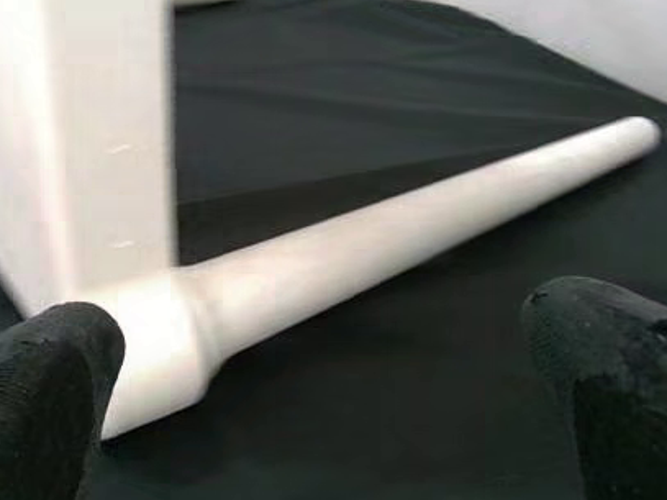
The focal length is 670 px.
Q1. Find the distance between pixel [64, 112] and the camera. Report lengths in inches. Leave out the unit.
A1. 7.2

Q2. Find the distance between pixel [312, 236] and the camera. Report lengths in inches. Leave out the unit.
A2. 10.7

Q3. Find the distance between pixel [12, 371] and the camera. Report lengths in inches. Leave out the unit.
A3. 2.8

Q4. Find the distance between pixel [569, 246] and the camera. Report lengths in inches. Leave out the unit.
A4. 15.2

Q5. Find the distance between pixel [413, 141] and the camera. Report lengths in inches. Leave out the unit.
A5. 19.2

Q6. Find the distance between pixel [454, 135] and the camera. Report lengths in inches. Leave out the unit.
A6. 19.8

